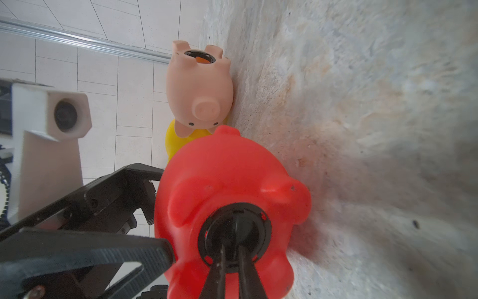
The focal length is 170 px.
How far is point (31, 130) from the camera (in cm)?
10.5
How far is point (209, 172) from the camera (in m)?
0.09
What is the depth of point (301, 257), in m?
0.13
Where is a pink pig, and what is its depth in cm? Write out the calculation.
Pixel: (200, 94)
Edge pixels: (166, 90), (232, 84)
Apparent size = sqrt((232 - 166)^2 + (90 - 84)^2) = 66 px
Actual size ≈ 9.3 cm
Distance from the camera = focal length * actual size / apparent size = 170 * 9.3 / 66 = 24.0 cm
